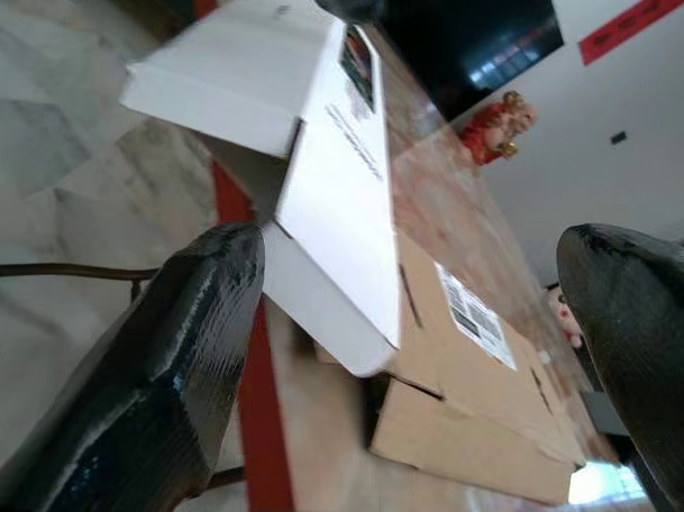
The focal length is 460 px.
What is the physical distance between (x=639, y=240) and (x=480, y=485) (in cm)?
16.6

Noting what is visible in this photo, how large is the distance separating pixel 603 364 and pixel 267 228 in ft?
0.25

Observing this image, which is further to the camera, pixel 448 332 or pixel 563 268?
pixel 448 332

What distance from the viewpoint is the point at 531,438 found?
0.828ft

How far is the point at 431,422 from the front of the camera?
0.585 feet

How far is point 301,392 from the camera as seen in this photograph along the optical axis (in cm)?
14.7

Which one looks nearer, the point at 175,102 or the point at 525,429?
the point at 175,102

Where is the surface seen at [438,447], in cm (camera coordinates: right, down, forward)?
(3.8, 7.6, 18.1)

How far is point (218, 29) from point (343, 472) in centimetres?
16.5

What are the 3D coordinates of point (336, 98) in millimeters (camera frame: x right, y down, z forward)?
(-2, -67, 192)

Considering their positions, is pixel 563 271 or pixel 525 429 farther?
pixel 525 429

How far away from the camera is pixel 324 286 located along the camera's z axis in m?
0.12

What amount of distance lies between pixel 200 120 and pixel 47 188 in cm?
101.5

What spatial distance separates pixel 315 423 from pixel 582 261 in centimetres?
9.4

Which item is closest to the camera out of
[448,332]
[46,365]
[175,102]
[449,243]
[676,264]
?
[676,264]

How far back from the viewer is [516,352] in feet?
1.08

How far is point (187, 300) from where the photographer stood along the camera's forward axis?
0.06m

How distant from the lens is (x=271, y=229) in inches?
4.39

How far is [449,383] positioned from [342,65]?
0.16m

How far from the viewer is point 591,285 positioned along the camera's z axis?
8.8cm

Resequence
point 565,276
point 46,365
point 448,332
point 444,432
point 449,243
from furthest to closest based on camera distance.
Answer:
point 46,365, point 449,243, point 448,332, point 444,432, point 565,276

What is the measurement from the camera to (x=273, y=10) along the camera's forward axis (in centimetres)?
22.8

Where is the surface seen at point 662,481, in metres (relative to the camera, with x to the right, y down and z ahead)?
(0.051, 0.036, 0.073)
